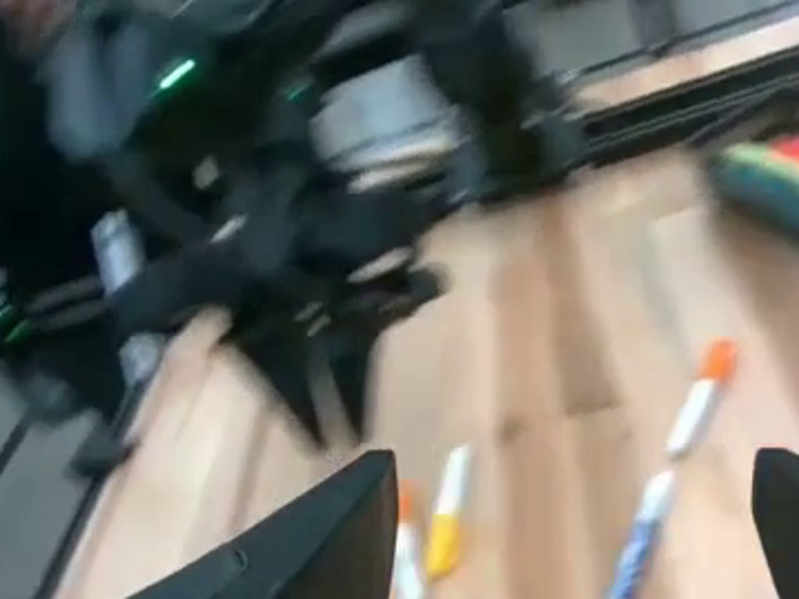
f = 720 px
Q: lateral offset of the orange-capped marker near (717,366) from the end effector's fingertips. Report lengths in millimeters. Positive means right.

115

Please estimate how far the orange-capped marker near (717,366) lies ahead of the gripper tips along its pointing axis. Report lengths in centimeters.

30.3

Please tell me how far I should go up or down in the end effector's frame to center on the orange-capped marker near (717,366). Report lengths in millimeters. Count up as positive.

-106

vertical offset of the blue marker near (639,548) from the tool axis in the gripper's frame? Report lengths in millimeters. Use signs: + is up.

-168

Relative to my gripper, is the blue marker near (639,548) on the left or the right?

right

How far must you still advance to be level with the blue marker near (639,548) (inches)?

8.3

